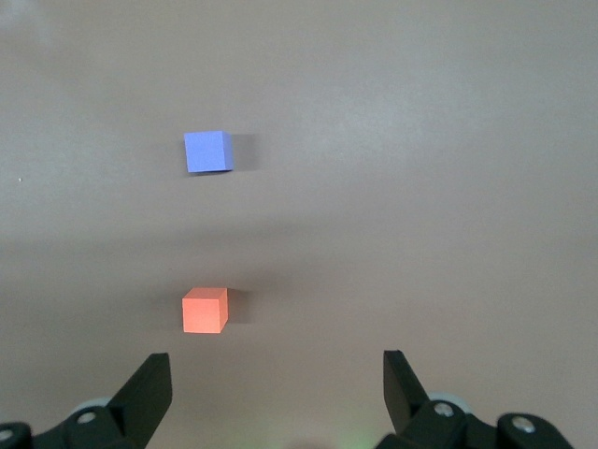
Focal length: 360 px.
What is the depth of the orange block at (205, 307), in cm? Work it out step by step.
Real size ≈ 7.4 cm
Edge pixels: (205, 288), (205, 332)
Size in pixels = 332 − 288 = 44 px
Distance = focal length × real size ÷ size in pixels = 360 × 7.4 ÷ 44 = 60.5 cm
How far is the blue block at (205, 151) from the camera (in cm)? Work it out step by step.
Real size ≈ 7.1 cm
Edge pixels: (186, 152), (231, 150)
Size in pixels = √((231 − 186)² + (152 − 150)²) = 45 px
Distance = focal length × real size ÷ size in pixels = 360 × 7.1 ÷ 45 = 56.8 cm
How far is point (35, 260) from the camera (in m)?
0.654
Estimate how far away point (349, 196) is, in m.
0.621
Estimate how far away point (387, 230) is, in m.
0.628
